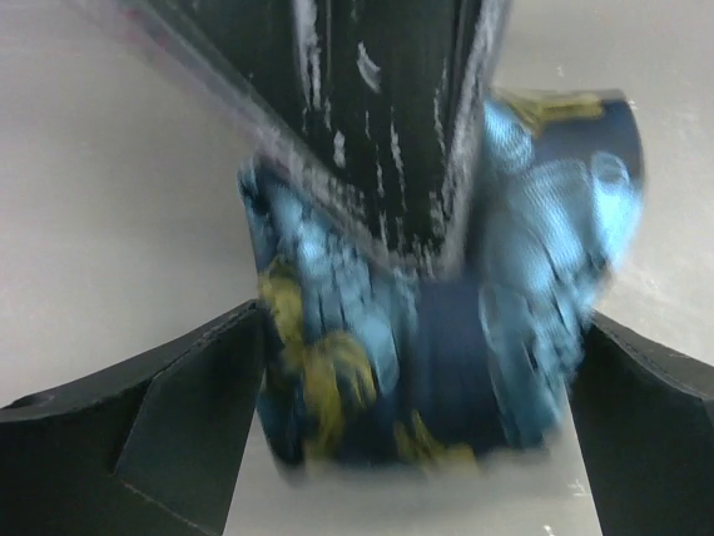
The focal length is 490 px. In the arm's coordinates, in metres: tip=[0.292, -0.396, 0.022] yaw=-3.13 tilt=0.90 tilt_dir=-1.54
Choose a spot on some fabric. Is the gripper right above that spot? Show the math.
Fabric: at (396, 367)
Where the gripper would land: (410, 311)
Gap right in the image ≈ -0.001 m
Gap up in the image ≈ -0.006 m
Image right, in the arm's axes = (cos(yaw), sin(yaw)) = (cos(-3.13), sin(-3.13)) = (-1.000, -0.012)
Image up, in the arm's axes = (-sin(yaw), cos(yaw)) = (0.012, -1.000)
Move = gap right * image right + gap up * image up = -0.001 * (-1.000, -0.012) + (-0.006) * (0.012, -1.000) = (0.001, 0.006) m
Target = tip + move = (0.292, -0.396) + (0.001, 0.006) = (0.293, -0.390) m
Length of the move = sqrt(0.001^2 + 0.006^2) = 0.006 m
Lined up (within 0.02 m)? 0.006 < 0.02, so yes
